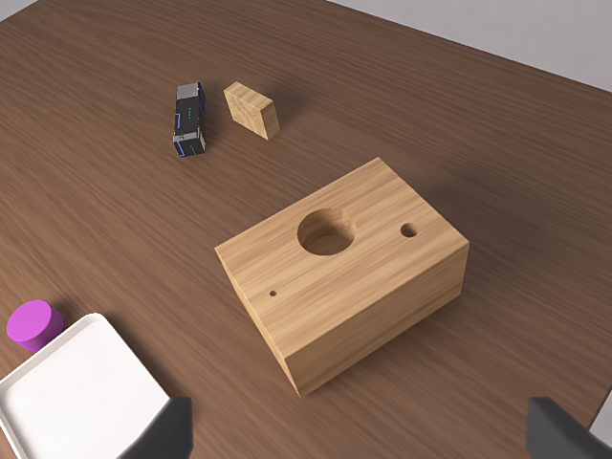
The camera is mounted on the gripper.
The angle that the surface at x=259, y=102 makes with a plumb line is 89°.
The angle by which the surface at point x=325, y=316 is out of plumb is 90°.
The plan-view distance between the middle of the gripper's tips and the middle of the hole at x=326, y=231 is 19 centimeters.
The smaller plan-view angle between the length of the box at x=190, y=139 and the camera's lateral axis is 84°.
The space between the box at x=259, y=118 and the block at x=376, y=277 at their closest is 15 centimeters.
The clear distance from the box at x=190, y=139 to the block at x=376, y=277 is 18 centimeters.
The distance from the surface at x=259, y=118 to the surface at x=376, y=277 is 25 centimeters.
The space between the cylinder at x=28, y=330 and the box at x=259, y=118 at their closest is 26 centimeters.
